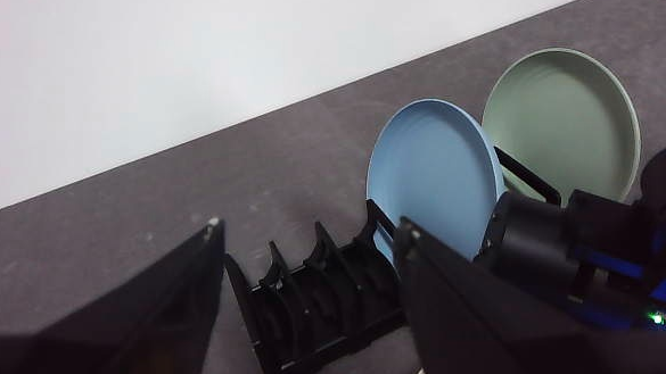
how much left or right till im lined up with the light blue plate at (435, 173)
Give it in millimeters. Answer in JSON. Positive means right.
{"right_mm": 134}
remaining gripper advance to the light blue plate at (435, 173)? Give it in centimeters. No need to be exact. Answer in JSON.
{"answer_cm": 39}
